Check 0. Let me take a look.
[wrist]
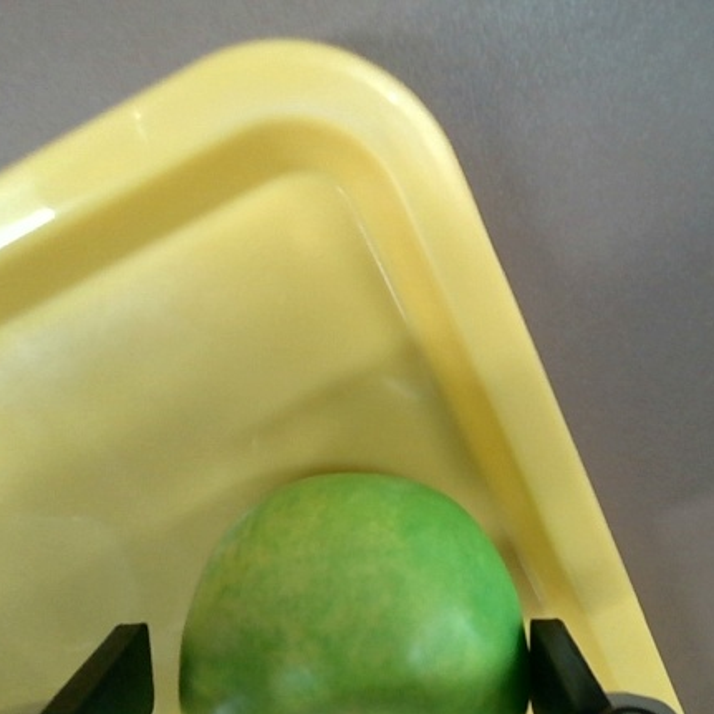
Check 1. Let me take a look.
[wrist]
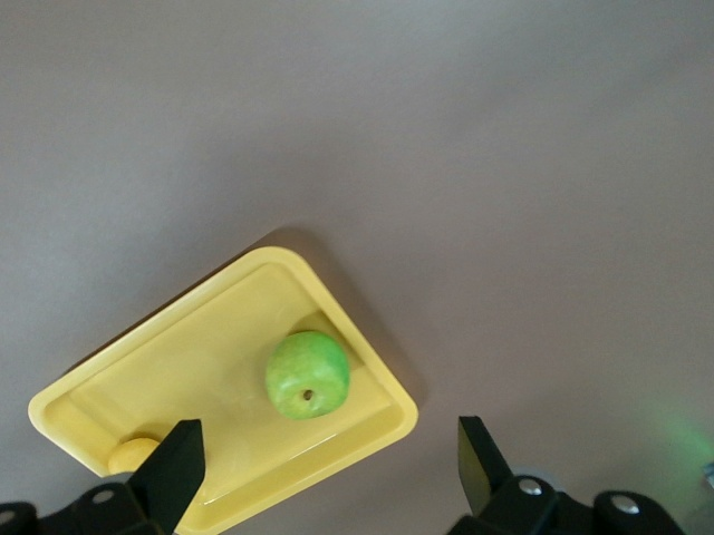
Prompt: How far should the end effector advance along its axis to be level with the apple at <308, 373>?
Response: 220mm

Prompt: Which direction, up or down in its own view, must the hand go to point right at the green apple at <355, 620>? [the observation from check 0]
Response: up

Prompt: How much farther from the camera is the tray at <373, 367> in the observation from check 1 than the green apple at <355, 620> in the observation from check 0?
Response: 306mm

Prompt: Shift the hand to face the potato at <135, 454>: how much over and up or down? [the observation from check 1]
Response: left: 228mm, then down: 174mm

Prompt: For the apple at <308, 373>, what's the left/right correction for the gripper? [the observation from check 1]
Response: left: 33mm

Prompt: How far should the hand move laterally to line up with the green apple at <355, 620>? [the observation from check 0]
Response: right: 5mm

